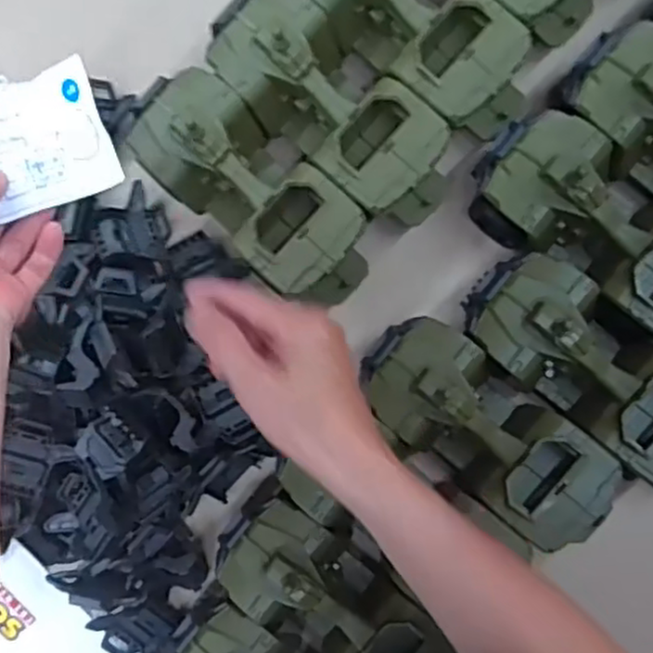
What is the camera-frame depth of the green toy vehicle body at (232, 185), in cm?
51.3
